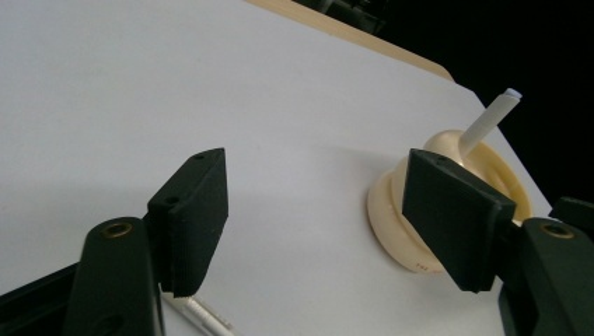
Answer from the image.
- Tell me the distance from the viewpoint to the holder at column 391, row 223. I need it in mm. Just the number.
= 255
- Between point column 114, row 226 and point column 324, row 66, what's closest to the camera?
= point column 114, row 226
- How much distance lies between the holder at column 391, row 223 and point column 313, row 153, point to point in mm? Just the number.
= 96
- Say the depth of point column 338, row 315. I need it in mm. Just the number.
= 216
